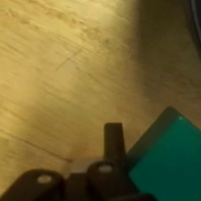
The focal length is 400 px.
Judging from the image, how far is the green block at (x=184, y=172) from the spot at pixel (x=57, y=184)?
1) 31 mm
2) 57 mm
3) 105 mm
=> 2
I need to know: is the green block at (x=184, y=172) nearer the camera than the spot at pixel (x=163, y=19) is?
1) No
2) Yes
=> 2
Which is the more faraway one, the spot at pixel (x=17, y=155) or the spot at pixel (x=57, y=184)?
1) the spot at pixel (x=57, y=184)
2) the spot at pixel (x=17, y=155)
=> 2
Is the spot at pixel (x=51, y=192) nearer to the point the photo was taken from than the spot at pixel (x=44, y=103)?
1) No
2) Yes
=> 2
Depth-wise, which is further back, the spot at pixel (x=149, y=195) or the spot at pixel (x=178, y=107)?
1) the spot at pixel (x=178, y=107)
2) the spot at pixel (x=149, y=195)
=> 1
